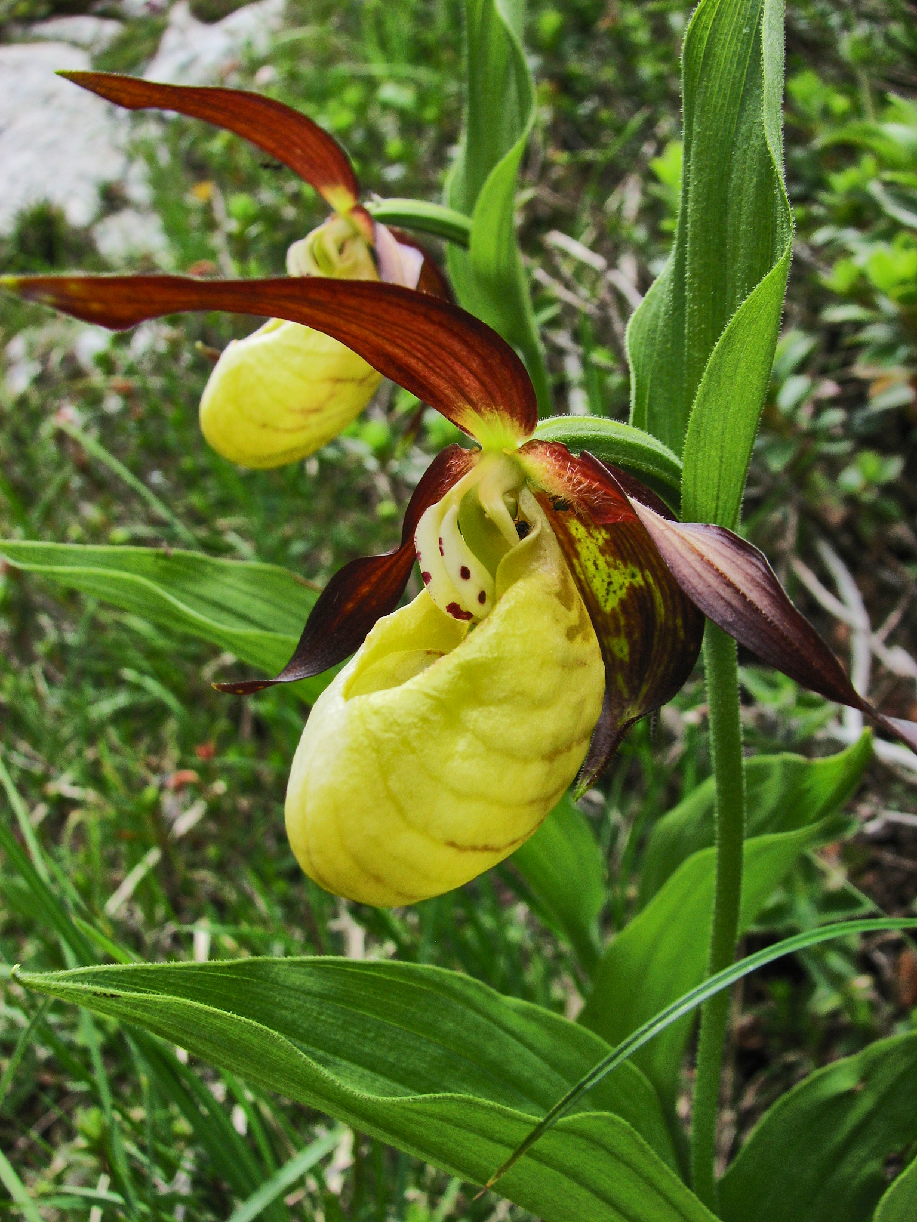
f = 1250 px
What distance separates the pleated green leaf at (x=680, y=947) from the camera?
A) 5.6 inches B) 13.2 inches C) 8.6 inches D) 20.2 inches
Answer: A
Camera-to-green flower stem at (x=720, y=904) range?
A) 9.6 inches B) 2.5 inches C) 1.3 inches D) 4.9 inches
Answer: D
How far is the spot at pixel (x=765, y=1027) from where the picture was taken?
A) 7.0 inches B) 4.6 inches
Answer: A
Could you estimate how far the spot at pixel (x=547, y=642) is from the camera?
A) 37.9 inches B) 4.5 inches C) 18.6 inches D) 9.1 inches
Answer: B
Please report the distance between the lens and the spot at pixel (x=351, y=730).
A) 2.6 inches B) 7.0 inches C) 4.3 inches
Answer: C
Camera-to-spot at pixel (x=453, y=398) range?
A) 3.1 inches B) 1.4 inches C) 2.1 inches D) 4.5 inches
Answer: D
